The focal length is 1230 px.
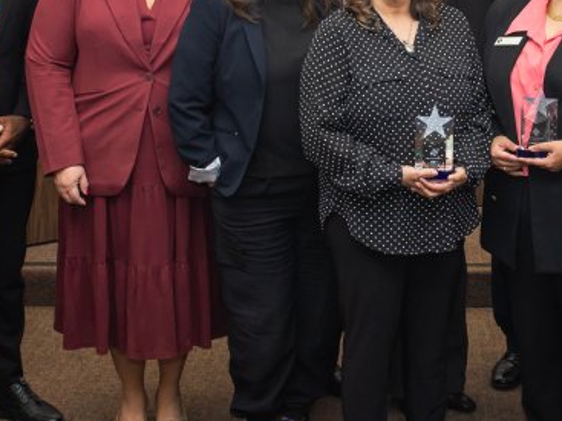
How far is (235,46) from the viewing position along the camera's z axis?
124 inches

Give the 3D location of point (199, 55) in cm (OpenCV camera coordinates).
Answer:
(-21, -39, 315)

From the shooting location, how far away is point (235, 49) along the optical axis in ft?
10.3

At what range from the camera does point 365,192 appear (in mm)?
2926

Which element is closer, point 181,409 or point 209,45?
point 209,45

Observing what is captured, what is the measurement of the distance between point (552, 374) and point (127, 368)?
1203mm

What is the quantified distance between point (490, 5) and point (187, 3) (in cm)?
84

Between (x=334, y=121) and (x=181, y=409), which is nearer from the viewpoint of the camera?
(x=334, y=121)

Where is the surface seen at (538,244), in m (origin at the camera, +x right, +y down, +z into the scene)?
(0.63, 0.08, 2.97)

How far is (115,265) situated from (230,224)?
14.9 inches

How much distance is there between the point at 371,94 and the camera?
2.95m

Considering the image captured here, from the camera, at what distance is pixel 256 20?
124 inches

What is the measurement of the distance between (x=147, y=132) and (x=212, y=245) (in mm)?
379

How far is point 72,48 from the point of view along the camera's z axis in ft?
11.1

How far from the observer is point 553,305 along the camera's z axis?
10.2 ft

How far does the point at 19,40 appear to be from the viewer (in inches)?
138

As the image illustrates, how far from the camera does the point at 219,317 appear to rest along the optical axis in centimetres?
355

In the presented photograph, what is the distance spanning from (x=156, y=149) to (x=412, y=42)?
77cm

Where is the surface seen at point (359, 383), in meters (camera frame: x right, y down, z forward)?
(0.20, 0.44, 3.16)

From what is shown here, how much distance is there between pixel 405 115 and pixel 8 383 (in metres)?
1.61
